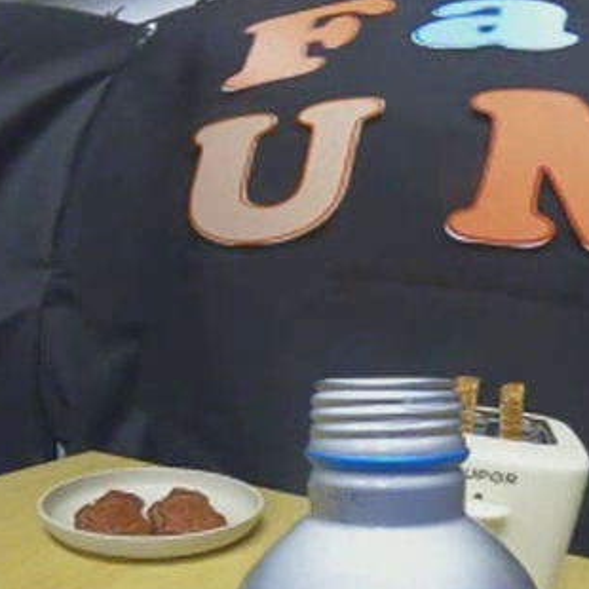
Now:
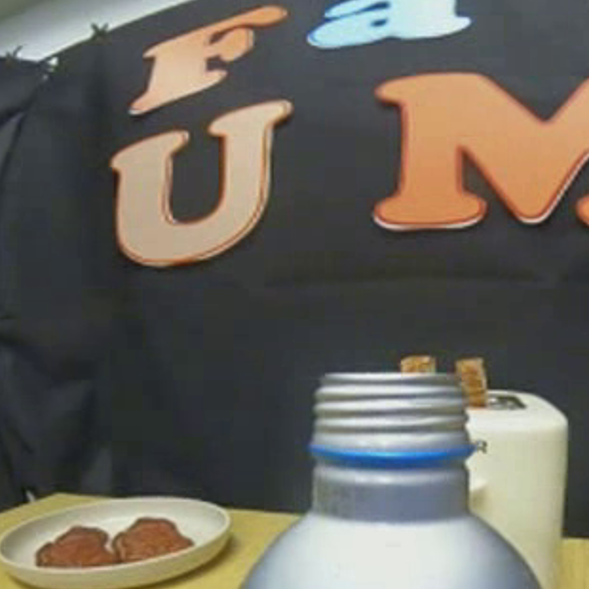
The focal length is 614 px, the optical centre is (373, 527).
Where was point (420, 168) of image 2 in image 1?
[499, 183]
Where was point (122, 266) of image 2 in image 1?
[190, 240]
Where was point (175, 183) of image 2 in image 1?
[256, 166]
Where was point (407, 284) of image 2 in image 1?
[464, 296]
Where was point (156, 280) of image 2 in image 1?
[221, 258]
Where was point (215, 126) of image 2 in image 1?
[305, 114]
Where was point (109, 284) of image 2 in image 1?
[173, 255]
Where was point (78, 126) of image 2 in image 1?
[168, 96]
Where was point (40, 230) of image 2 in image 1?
[112, 193]
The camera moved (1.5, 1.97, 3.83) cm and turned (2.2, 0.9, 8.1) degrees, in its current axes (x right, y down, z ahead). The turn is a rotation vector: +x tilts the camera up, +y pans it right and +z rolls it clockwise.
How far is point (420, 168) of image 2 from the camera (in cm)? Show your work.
Same point in image 1: (499, 183)
Lens distortion: too large to triangulate
Depth by eye ~ 59.0 cm
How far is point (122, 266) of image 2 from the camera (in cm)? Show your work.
Same point in image 1: (190, 240)
Lens distortion: too large to triangulate
Depth by eye ~ 76.9 cm
